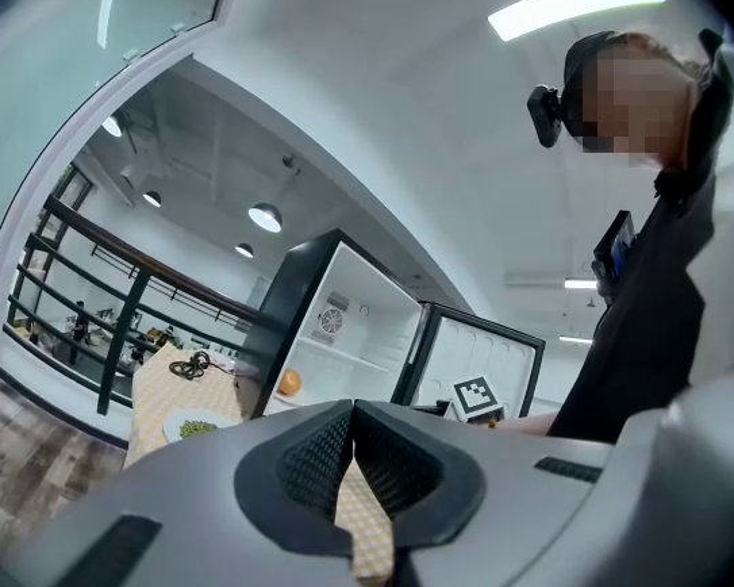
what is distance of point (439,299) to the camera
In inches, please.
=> It's roughly 174.9 in from the lens.
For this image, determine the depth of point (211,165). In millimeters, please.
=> Maybe 2836 mm.
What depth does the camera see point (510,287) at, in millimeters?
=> It's roughly 3864 mm from the lens.
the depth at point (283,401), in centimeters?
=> Point (283,401) sits about 43.5 cm away.
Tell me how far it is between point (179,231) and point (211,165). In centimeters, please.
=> approx 202.0 cm
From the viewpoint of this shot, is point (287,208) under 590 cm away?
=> Yes.
